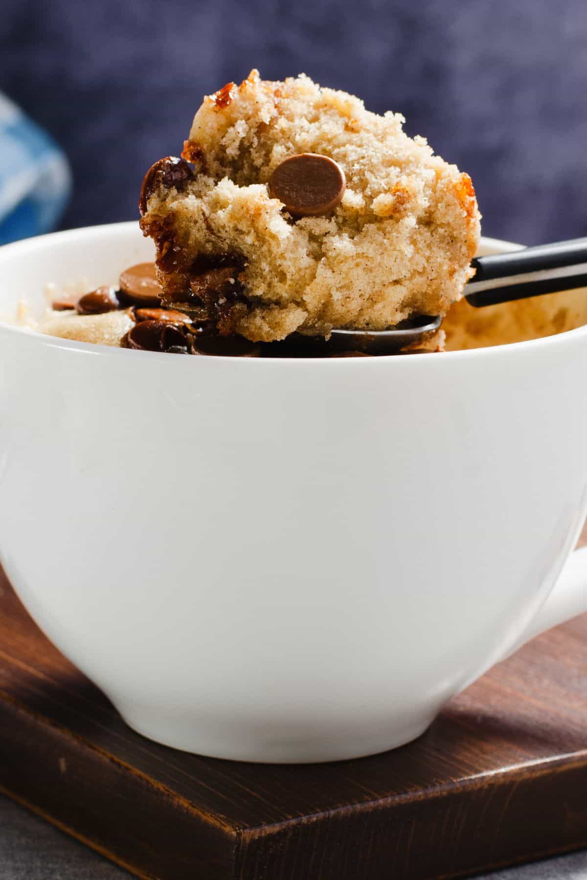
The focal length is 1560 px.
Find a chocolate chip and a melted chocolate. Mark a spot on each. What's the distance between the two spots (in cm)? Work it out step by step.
Chocolate chip: at (308, 184), depth ≈ 24.4 cm
Melted chocolate: at (164, 178), depth ≈ 24.8 cm
Offset in the image plane ≈ 2.3 cm
Depth offset = 24.8 − 24.4 = 0.4 cm
Total distance = √(offset in the image plane² + depth offset²) = √(2.3² + 0.4²) = 2.3 cm
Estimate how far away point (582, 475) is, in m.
0.252
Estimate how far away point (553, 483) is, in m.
0.246
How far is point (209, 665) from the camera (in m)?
0.247
